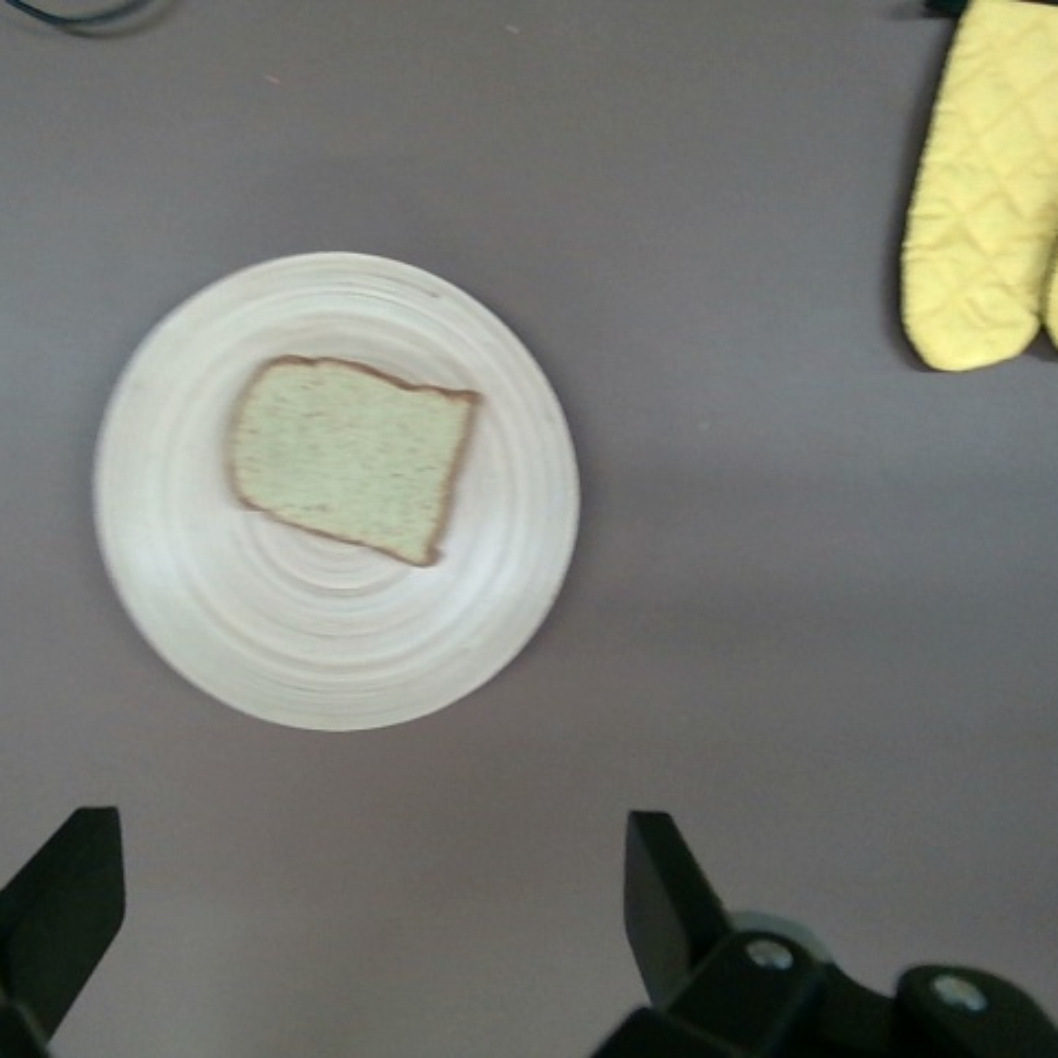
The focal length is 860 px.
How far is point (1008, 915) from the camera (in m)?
0.628
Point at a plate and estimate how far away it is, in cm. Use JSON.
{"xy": [212, 607], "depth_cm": 55.9}
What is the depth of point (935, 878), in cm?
62.2
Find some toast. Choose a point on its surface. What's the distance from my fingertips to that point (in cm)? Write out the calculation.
Where the fingertips would meet: pixel (374, 861), depth ≈ 16.4 cm
Toast: pixel (355, 455), depth ≈ 53.7 cm
Ahead = object depth - fingertip depth = 53.7 - 16.4 = 37.3 cm
Right of the fingertips ≈ -3.5 cm
Down from the fingertips ≈ -11.5 cm
Straight-line distance = sqrt(ahead^2 + right^2 + down^2) = sqrt(37.3^2 + (-3.5)^2 + (-11.5)^2) = 39.2 cm
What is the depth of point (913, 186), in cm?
55.6
